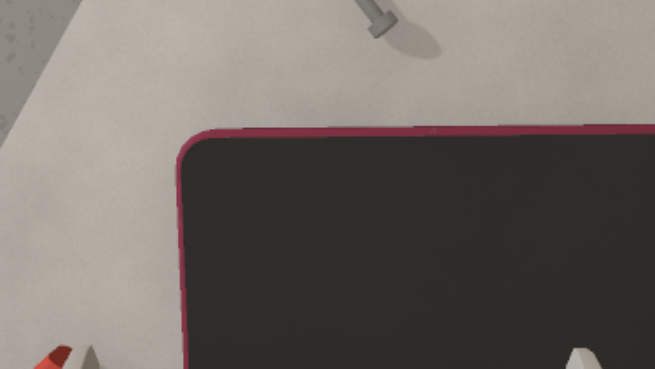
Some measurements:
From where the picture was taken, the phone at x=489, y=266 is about 0.167m away.
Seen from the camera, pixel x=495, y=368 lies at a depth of 0.171m.
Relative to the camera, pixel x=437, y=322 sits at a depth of 0.171m.
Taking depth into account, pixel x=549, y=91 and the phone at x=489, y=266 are 0.047m apart.
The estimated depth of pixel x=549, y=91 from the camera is 0.167m.
